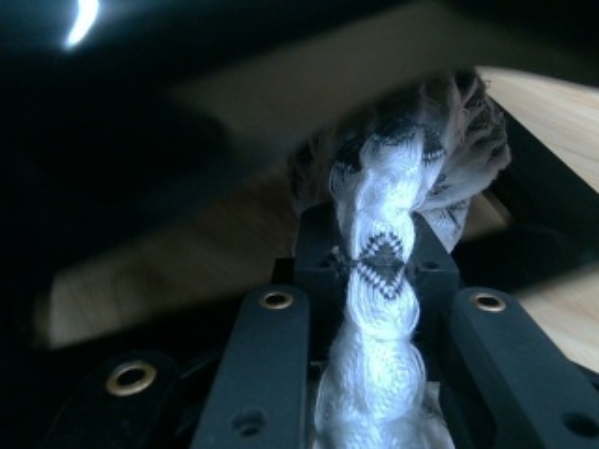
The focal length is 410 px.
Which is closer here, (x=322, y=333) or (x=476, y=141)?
(x=322, y=333)

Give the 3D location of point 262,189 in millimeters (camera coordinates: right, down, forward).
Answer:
(-16, -15, 179)

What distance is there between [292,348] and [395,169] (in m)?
0.041

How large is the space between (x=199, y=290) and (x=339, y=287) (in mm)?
80

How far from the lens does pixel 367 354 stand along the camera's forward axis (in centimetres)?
6.9

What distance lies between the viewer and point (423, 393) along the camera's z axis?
70mm

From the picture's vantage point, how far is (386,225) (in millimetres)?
77

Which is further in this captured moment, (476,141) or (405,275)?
(476,141)

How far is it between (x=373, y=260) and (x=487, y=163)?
2.08 inches

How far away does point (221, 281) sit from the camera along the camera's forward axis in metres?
0.148

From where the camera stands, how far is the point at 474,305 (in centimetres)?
6.9

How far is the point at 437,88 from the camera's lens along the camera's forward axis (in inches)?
3.49

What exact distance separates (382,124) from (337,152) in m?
0.011

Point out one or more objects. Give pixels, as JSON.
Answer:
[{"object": "white braided rope", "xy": [379, 188]}]

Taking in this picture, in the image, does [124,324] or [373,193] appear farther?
[124,324]

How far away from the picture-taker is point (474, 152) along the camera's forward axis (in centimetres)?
10.3

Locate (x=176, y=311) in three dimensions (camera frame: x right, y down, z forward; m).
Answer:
(-0.040, 0.028, 0.136)

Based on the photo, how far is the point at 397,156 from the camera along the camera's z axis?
81mm
